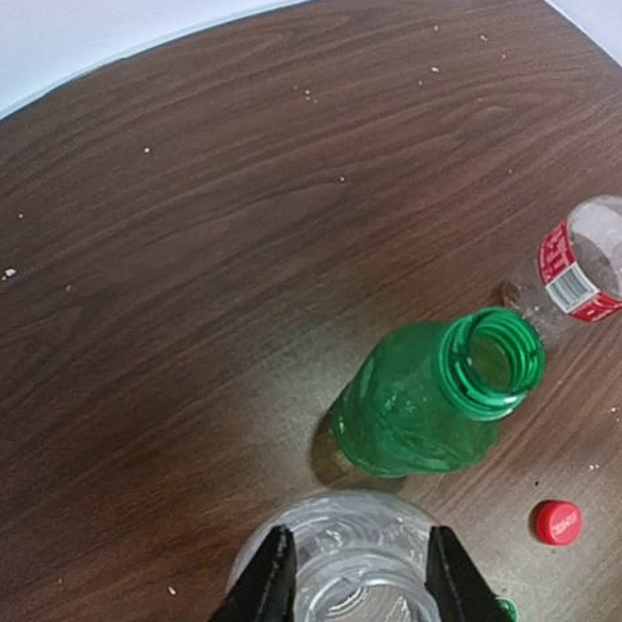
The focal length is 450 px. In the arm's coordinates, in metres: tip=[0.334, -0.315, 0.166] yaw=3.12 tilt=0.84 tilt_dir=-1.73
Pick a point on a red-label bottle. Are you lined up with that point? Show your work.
Red-label bottle: pixel (597, 257)
Where the gripper would land if lowered vertically: (316, 519)
Offset right in the image ≈ 0.126 m
Offset up in the image ≈ 0.120 m
Image right, in the arm's axes = (cos(yaw), sin(yaw)) = (cos(3.12), sin(3.12)) = (-1.000, 0.022)
Image up, in the arm's axes = (-sin(yaw), cos(yaw)) = (-0.022, -1.000)
Move = offset right · image right + offset up · image up = 0.126 · (-1.000, 0.022) + 0.120 · (-0.022, -1.000) = (-0.129, -0.117) m
Target = tip + move = (0.334, -0.315) + (-0.129, -0.117) = (0.205, -0.432) m
Distance to move = √((-0.129)² + (-0.117)²) = 0.174 m
Lined up (within 0.02 m)? 0.174 ≥ 0.02, so no
